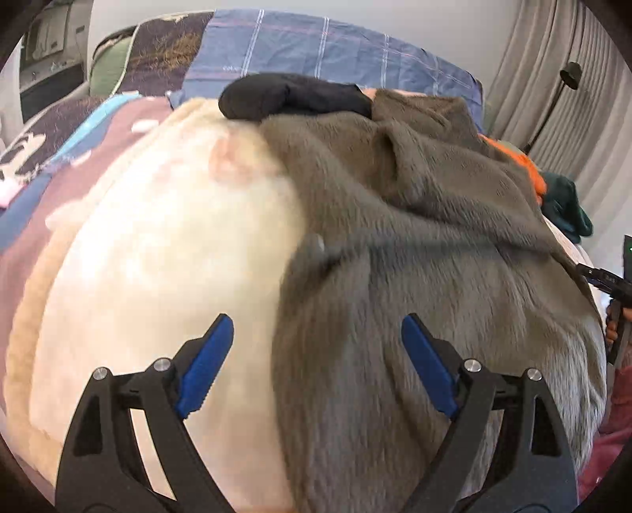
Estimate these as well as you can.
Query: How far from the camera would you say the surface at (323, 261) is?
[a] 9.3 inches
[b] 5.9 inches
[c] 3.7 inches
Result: b
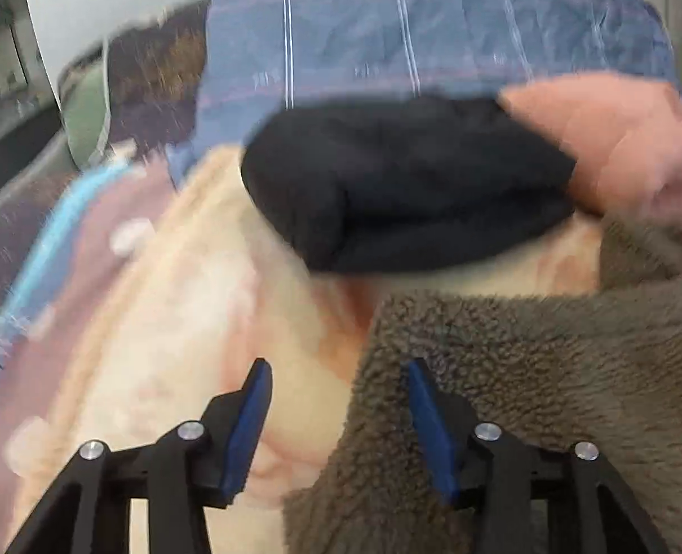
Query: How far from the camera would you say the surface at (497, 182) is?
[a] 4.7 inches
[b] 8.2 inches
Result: b
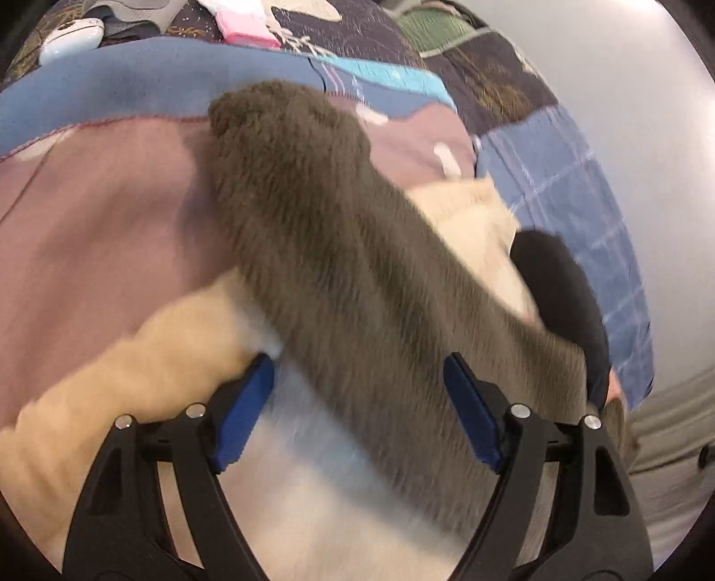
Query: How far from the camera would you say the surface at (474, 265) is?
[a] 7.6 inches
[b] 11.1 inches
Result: b
